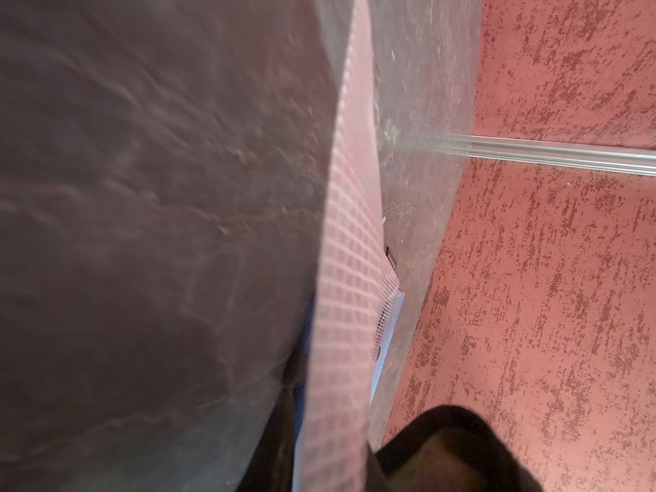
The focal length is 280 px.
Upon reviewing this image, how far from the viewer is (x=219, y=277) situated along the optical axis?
0.258ft

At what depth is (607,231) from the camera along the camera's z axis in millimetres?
555

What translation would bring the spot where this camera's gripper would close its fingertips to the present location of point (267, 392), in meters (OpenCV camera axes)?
(-0.022, 0.010, 0.023)

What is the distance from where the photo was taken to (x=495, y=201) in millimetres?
635

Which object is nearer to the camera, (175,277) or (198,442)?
(175,277)

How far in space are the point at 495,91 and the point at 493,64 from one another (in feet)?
0.225

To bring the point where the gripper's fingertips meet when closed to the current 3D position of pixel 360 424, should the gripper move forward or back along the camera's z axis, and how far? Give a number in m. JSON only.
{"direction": "forward", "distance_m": 0.064}

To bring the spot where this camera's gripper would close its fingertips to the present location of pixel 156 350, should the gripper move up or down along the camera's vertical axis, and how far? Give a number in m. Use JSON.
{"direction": "up", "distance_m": 0.025}

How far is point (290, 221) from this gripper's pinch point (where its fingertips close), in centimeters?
6.0

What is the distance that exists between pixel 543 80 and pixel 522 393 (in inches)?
20.81

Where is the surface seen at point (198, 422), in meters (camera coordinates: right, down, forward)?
(-0.042, 0.053, 0.086)

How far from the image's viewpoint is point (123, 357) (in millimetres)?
59

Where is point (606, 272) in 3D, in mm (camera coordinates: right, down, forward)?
(522, 47, 547)

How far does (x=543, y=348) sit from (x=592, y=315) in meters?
0.101

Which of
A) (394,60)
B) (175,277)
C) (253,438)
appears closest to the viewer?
(175,277)

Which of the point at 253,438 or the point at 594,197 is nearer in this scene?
the point at 253,438

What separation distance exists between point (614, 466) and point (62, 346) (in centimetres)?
78.3

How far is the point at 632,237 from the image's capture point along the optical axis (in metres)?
0.541

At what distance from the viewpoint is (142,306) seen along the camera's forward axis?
6.0cm

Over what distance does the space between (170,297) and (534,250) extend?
2.307ft

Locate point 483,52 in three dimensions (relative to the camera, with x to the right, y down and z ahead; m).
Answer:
(0.230, -0.270, 0.419)

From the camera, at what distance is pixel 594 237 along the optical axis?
1.841ft

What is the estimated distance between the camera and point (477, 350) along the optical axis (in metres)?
0.605

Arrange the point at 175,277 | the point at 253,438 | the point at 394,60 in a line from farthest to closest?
the point at 394,60 → the point at 253,438 → the point at 175,277

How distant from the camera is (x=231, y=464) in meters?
0.108

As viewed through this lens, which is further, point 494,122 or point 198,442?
point 494,122

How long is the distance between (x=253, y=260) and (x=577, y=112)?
630 mm
